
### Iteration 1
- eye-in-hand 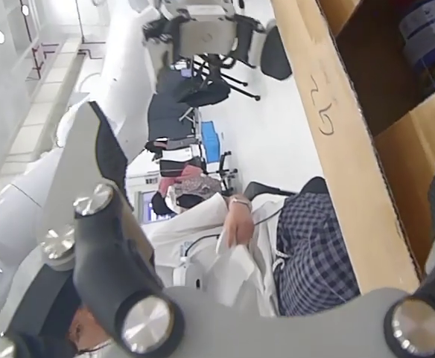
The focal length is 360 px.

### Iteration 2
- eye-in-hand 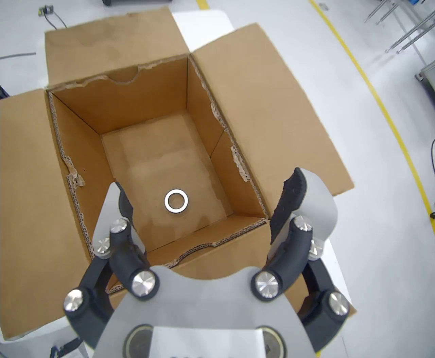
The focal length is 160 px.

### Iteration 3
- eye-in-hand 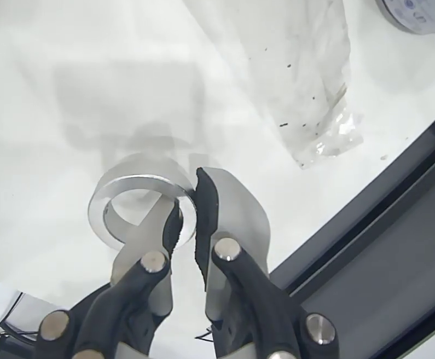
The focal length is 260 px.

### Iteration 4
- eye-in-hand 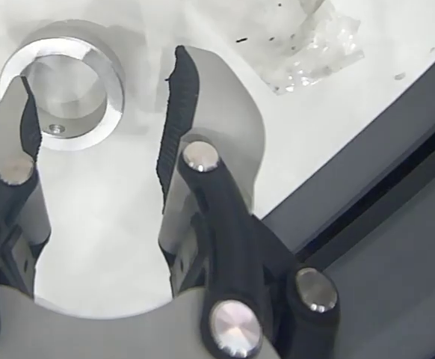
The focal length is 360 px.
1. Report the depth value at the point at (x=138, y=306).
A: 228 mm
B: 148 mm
A
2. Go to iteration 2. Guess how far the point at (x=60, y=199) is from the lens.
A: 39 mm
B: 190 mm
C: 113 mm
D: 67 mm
B
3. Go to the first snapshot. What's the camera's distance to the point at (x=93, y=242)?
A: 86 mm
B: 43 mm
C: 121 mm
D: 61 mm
A
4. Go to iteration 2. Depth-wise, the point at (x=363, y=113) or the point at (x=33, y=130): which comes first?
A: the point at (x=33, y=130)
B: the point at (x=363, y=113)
A
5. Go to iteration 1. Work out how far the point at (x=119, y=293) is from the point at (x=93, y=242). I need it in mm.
16 mm
